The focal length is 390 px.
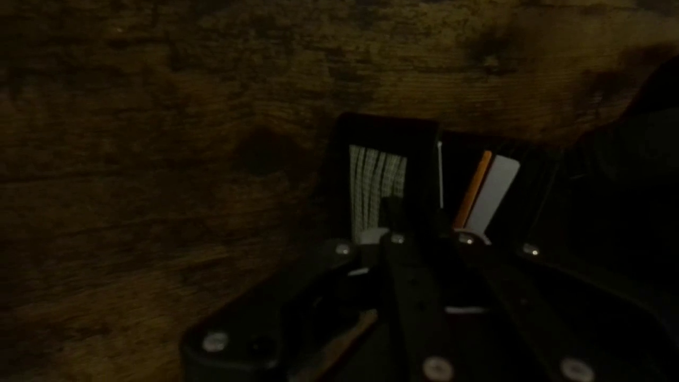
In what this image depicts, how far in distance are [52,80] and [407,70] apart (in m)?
0.179

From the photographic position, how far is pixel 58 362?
0.192 m

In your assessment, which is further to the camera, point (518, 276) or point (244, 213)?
point (244, 213)

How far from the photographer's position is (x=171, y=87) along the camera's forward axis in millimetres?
187

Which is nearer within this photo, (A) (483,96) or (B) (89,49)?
(B) (89,49)

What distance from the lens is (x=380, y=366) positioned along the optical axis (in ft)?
0.261

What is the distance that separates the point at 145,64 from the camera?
0.181 metres

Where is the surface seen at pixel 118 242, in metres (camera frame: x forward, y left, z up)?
(0.192, 0.110, -0.025)

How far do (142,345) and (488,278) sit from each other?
0.188 meters

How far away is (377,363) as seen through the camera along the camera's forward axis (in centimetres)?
8.0

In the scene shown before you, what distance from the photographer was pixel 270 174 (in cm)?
21.5

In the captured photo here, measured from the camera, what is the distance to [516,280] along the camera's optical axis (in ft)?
0.324

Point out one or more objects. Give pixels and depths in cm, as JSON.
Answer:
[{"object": "orange strip", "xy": [473, 186], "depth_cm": 20.8}, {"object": "white strip", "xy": [496, 191], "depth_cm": 19.7}]

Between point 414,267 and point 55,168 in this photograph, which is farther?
point 55,168

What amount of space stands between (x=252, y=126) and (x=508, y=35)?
0.182 m

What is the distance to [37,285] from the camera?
0.182 m

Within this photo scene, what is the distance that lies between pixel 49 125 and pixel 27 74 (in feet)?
0.072

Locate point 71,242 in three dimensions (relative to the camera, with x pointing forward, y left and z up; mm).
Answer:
(184, 128, -24)
